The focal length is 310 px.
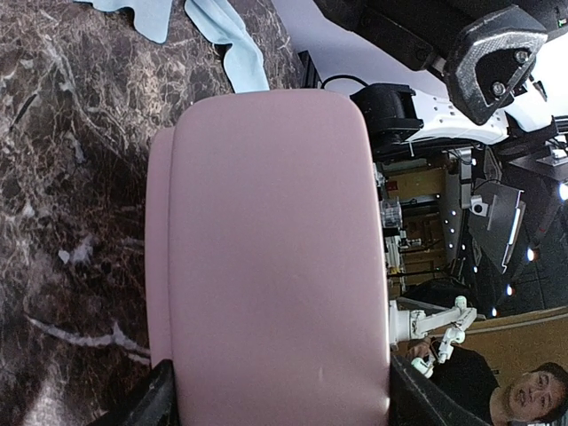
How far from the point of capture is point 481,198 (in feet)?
2.363

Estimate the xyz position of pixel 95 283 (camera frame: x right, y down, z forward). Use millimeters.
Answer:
(-81, 31, 118)

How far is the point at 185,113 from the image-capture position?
4.05 inches

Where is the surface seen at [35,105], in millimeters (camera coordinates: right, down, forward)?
(-103, -47, 96)

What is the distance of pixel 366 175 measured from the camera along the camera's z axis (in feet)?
0.310

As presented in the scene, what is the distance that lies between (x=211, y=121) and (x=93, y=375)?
119 mm

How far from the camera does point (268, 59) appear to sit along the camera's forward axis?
1.126 feet

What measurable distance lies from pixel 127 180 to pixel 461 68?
155mm

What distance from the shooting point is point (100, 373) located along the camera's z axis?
109 mm

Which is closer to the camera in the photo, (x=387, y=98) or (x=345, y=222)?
(x=345, y=222)

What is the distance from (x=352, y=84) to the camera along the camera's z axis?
58.0 centimetres

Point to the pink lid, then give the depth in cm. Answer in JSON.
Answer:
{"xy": [267, 248], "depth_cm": 9.0}

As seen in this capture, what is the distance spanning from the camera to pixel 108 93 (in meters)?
0.135

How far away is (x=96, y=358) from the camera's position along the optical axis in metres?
0.109

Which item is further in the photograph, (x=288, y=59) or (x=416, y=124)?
(x=288, y=59)

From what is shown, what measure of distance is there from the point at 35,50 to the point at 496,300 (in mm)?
5830

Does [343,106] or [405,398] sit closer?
[405,398]

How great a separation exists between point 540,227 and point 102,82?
215.51 inches
